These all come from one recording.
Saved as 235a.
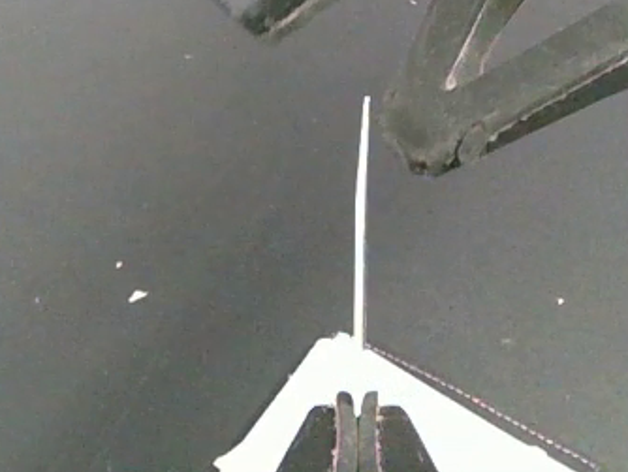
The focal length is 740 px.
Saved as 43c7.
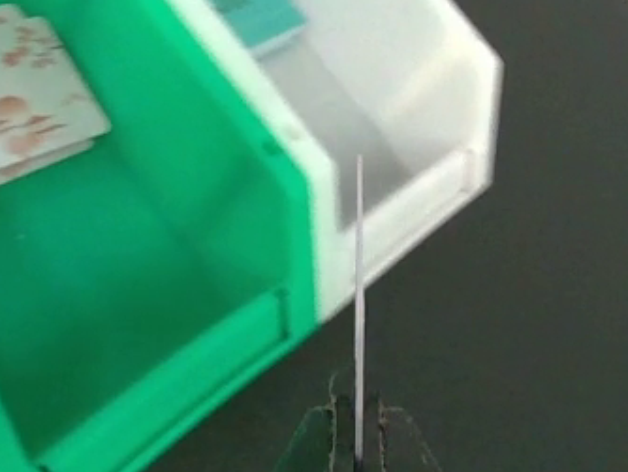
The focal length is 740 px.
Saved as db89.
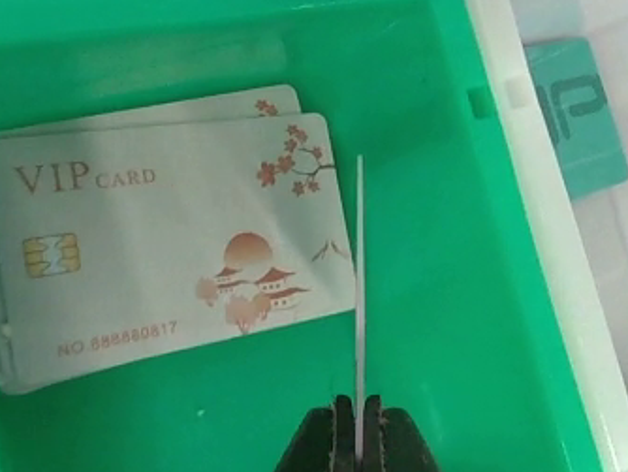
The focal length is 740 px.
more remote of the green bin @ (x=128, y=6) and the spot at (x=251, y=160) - The spot at (x=251, y=160)
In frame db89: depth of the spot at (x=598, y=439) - 15.8 cm
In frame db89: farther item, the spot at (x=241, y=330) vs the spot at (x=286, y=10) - The spot at (x=241, y=330)
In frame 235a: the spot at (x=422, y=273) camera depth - 28.8 cm
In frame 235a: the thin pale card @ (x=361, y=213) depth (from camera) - 30.5 cm
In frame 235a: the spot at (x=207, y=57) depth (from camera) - 38.3 cm
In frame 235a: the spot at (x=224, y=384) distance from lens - 25.6 cm
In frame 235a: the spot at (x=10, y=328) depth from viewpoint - 27.1 cm
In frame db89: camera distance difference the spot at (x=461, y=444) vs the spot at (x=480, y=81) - 3.2 cm
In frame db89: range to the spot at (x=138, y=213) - 17.5 cm
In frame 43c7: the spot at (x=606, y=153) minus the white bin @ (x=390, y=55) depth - 11.0 cm
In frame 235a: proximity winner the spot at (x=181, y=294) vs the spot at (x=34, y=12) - The spot at (x=181, y=294)
